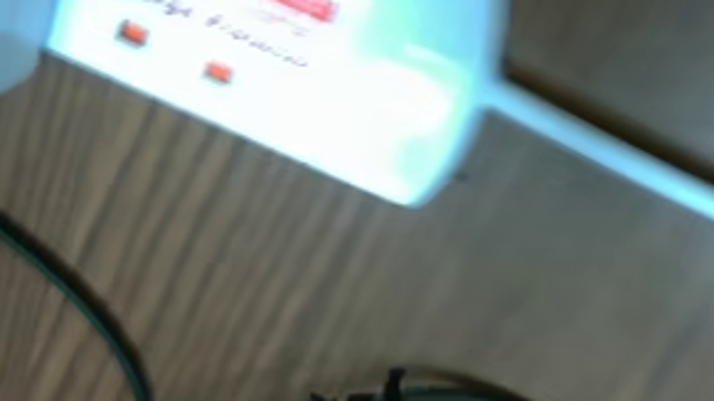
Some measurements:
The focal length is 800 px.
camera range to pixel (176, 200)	24 centimetres
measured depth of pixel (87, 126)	23 centimetres
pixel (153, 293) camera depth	25 centimetres
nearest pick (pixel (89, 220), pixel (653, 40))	pixel (653, 40)
